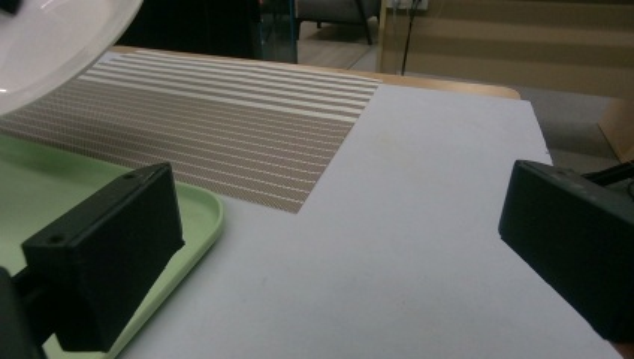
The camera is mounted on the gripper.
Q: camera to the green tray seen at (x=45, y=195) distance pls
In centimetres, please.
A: The green tray seen at (x=45, y=195) sits about 25.0 cm away.
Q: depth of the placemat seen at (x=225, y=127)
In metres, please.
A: The depth is 0.344 m.
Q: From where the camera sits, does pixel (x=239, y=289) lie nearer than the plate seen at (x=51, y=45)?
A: yes
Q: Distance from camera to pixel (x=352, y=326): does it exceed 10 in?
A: no
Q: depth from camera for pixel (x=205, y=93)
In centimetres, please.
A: Pixel (x=205, y=93) sits about 41.9 cm away.
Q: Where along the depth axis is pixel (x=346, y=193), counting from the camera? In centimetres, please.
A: Depth: 25.4 cm.
